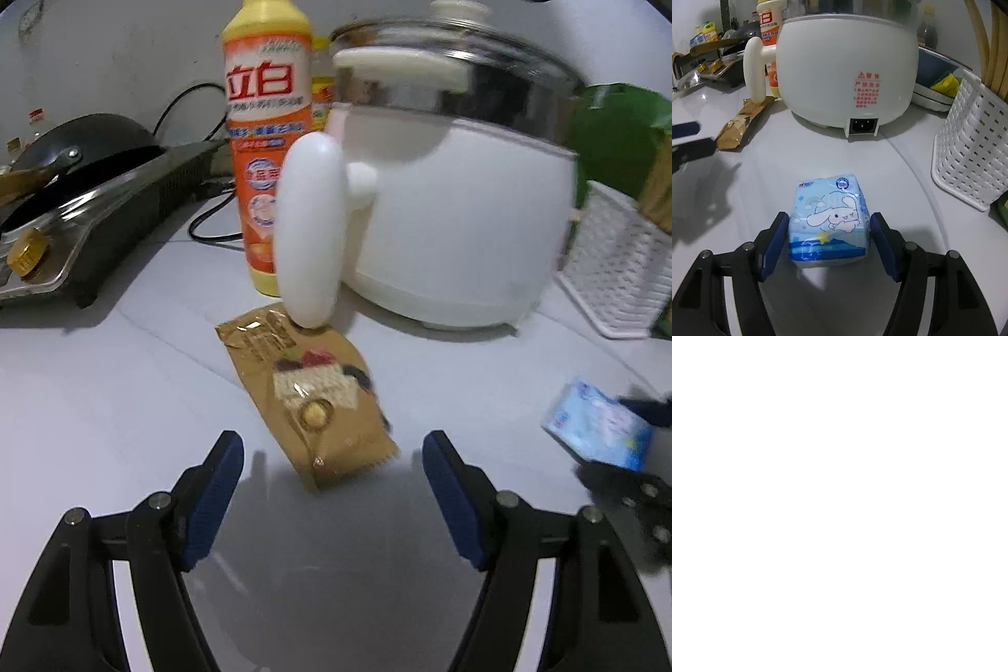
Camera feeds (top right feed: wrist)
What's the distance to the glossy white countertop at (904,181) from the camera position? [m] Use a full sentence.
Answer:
From the viewpoint of this photo, the glossy white countertop at (904,181) is 0.152 m away.
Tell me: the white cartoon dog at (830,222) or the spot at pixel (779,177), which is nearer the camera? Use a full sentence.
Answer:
In the depth comparison of the white cartoon dog at (830,222) and the spot at pixel (779,177), the closer one is the white cartoon dog at (830,222).
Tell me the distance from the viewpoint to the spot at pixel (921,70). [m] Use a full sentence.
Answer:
From where the picture was taken, the spot at pixel (921,70) is about 0.196 m away.
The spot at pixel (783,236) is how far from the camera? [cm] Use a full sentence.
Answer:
Relative to the camera, the spot at pixel (783,236) sits at a depth of 9.5 cm.
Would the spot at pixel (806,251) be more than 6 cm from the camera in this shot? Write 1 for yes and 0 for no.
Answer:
1
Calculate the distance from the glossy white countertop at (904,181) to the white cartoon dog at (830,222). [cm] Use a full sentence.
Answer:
As the crow flies, the glossy white countertop at (904,181) to the white cartoon dog at (830,222) is 9.0 cm.
